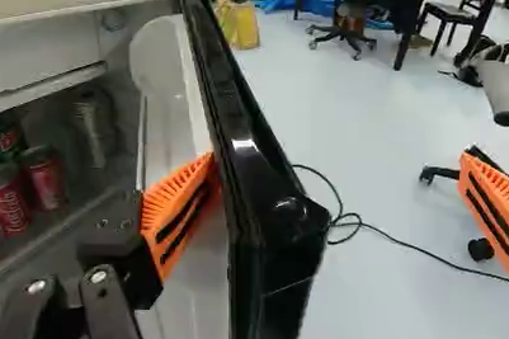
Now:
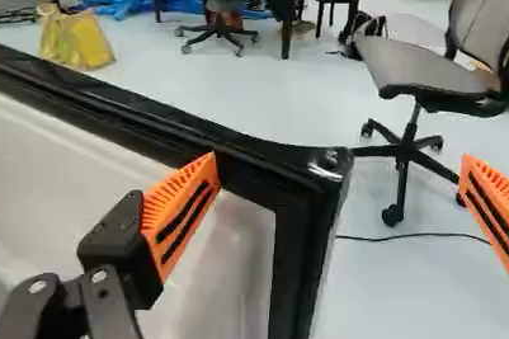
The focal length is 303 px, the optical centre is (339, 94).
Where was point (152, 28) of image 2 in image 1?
[290, 24]
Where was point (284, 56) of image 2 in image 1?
[397, 67]
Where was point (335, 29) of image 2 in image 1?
[452, 50]
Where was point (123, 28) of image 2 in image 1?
[270, 20]
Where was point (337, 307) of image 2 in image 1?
[404, 314]
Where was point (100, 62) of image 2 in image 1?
[250, 45]
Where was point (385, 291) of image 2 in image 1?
[456, 320]
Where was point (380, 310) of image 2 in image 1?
[447, 335]
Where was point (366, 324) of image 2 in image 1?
out of view
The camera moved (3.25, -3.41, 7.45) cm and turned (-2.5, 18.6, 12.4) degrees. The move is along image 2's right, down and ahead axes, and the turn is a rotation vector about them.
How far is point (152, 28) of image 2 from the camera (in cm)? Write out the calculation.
Match in image 1: (290, 24)
Lens distortion: small
With the camera's turn undone = (290, 24) rotated by (2.5, -18.6, -12.4) degrees = (161, 26)
Shift in x = 161 - 152 = 9 px, too small to triangulate
Depth: about 263.8 cm
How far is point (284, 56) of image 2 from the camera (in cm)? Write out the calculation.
Match in image 1: (397, 67)
Lens distortion: small
With the camera's turn undone = (397, 67) rotated by (2.5, -18.6, -12.4) degrees = (290, 53)
Shift in x = 290 - 284 = 6 px, too small to triangulate
Depth: about 244.8 cm
